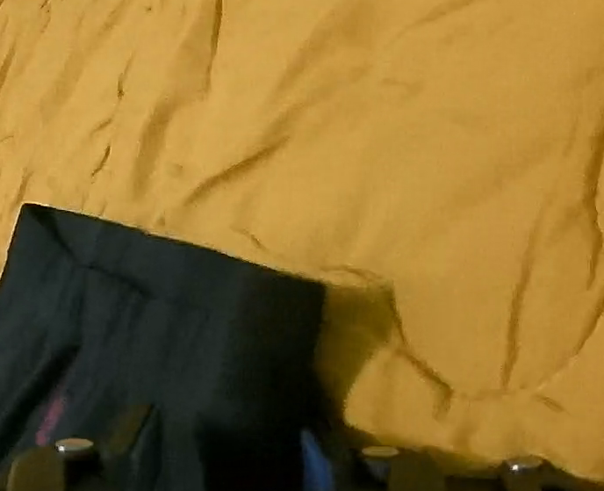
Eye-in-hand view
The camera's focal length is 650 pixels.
Question: Distance of the point at [110, 145] from the lens in mm?
Answer: About 388 millimetres.

Question: Give me the difference in range between the point at [133, 133] and the point at [592, 275], the first being farther. In mm, please.
Answer: About 232 millimetres.

Question: Depth to the point at [399, 379], please. In mm, please.
Answer: About 147 millimetres.

Question: How far back from the lens is the point at [479, 371] in mm?
Answer: About 132 millimetres.

Question: How far is it from the point at [413, 291] over to the point at [479, 371] in mm?
Answer: About 29 millimetres.

Question: Which one is closer up, the point at [274, 150] or the point at [413, 291]?
Answer: The point at [413, 291].

